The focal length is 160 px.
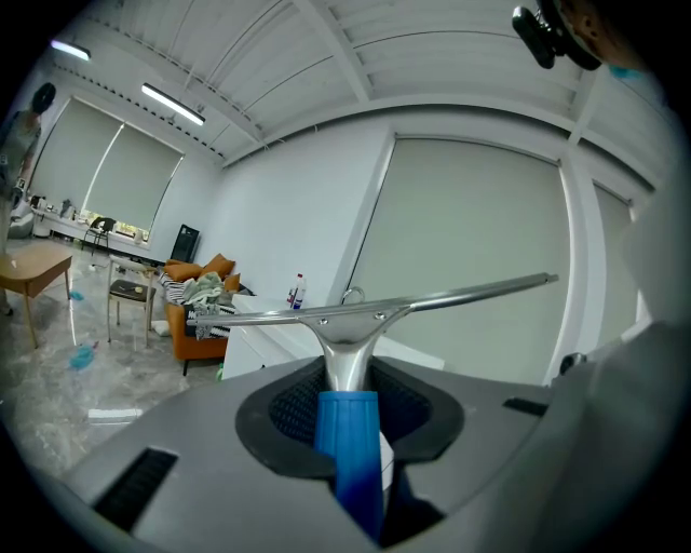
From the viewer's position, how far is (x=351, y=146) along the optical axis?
4.327 ft

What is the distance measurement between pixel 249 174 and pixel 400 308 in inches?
125.61

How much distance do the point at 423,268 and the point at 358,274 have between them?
1.528 feet

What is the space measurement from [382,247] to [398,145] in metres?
1.086

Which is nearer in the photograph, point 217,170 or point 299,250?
point 299,250

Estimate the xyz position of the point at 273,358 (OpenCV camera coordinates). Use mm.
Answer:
(-297, 342, 606)

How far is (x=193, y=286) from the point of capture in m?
1.234

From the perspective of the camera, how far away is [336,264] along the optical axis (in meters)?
1.117

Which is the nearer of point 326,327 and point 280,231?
point 326,327

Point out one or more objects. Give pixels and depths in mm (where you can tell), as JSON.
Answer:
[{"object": "blue handle", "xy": [351, 455]}, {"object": "blade", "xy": [378, 308], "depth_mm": 110}]

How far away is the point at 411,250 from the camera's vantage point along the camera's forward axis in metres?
1.083

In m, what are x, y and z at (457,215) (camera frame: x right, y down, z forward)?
(0.785, -0.424, 0.975)

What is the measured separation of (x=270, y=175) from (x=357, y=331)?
2.473 m

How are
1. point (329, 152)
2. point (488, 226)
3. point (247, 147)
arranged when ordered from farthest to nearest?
point (247, 147), point (329, 152), point (488, 226)

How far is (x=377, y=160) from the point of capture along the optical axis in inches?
45.44

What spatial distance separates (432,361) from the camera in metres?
0.709

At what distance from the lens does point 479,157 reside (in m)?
0.932

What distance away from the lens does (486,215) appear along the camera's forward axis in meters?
0.882
